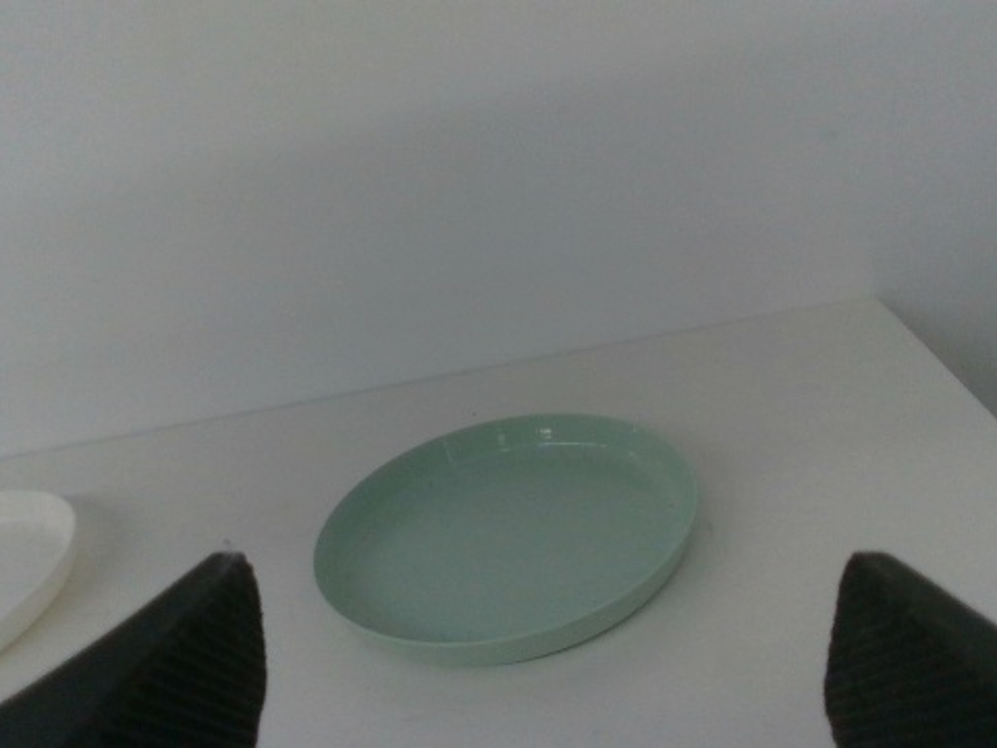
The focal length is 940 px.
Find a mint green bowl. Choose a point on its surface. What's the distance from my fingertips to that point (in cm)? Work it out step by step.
Where the fingertips would meet: at (540, 632), depth ~ 11.9 cm
Mint green bowl: at (503, 541), depth ~ 45.2 cm
Forward = object depth - fingertip depth = 45.2 - 11.9 = 33.3 cm
Right of the fingertips ~ 0.3 cm
Down from the fingertips ~ 4.6 cm
Straight-line distance = sqrt(forward**2 + right**2 + down**2) = sqrt(33.3**2 + 0.3**2 + 4.6**2) = 33.6 cm
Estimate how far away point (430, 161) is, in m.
0.590
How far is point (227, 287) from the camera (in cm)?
62.7
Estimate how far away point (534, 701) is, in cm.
35.7
